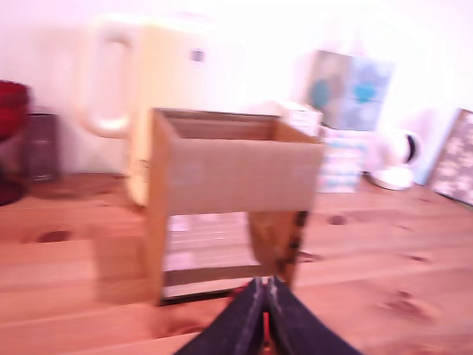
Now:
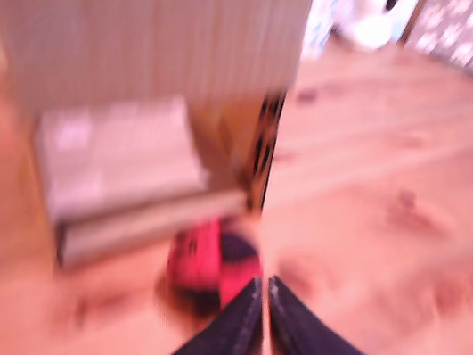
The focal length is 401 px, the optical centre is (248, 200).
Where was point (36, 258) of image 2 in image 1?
[147, 300]
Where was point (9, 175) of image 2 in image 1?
[131, 252]
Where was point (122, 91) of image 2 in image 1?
[217, 201]
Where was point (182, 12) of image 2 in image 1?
[252, 165]
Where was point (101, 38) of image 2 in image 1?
[212, 175]
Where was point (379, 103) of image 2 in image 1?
[396, 229]
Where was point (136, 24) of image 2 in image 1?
[229, 170]
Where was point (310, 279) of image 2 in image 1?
hidden
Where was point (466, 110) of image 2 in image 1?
[471, 240]
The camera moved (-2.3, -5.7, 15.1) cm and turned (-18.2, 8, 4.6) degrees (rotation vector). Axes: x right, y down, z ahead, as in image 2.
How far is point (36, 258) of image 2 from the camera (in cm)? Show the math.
Match in image 1: (147, 300)
Lens distortion: small
With the camera's turn undone = (147, 300) rotated by (18.2, -8, -4.6) degrees = (92, 182)
Parallax in y = 182 - 258 = -76 px
Pixels from centre = 182 - 200 = -18 px
Depth = (focal length * move down - pixels from centre * move ahead) / parallax = (401 * (-5.7) - (-18) * 15.1) / (-76) = (-2285.7 - (-271.8)) / (-76) = -2013.9 / (-76) = 26.5 cm
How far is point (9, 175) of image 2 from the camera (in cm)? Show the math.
Match in image 1: (131, 252)
Lens distortion: small
With the camera's turn undone = (131, 252) rotated by (18.2, -8, -4.6) degrees = (66, 135)
Parallax in x = 66 - 9 = 57 px
Pixels from centre = 66 - 248 = -182 px
Depth = (focal length * move right - pixels from centre * move ahead) / parallax = (401 * (-2.3) - (-182) * 15.1) / 57 = (-922.3 - (-2748.2)) / 57 = 1825.9 / 57 = 32.0 cm
